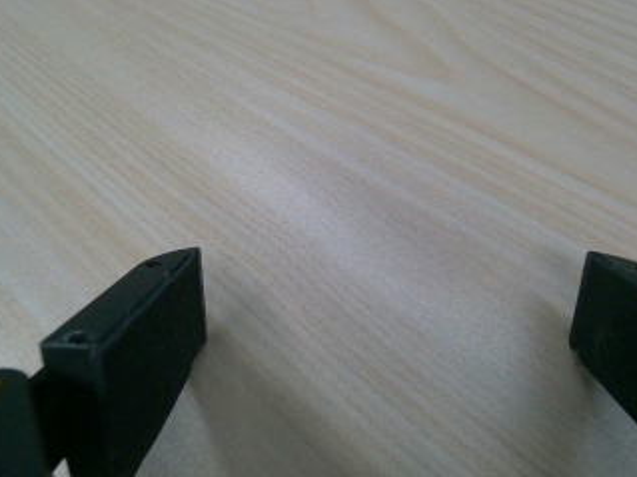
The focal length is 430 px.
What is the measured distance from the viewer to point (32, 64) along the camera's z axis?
0.489 ft

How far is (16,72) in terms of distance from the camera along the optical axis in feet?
0.48

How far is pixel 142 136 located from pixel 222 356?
7.2 cm

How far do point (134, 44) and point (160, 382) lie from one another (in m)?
0.13

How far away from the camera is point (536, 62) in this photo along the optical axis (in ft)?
0.45

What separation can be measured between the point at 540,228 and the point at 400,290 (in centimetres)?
4.1

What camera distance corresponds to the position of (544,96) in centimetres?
13.1

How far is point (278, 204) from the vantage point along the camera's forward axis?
0.386ft

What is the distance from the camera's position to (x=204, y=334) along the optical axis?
0.10 metres

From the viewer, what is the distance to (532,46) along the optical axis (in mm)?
142

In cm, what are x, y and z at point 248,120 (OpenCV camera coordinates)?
(-2.1, -3.6, 13.2)

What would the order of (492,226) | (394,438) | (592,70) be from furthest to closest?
1. (592,70)
2. (492,226)
3. (394,438)

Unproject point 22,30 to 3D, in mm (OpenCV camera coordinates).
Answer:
(-104, -73, 158)

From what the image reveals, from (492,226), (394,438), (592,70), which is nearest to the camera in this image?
(394,438)

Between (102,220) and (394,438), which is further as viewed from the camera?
(102,220)

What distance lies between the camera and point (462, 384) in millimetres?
93

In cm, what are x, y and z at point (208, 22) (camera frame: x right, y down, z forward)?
(-3.9, -7.6, 15.5)

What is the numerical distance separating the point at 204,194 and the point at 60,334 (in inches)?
2.73

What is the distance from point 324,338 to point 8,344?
7.3 cm

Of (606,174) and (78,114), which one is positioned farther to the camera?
(78,114)

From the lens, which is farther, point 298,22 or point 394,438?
point 298,22

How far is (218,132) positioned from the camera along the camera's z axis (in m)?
0.13

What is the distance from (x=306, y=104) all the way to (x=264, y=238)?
0.05 metres
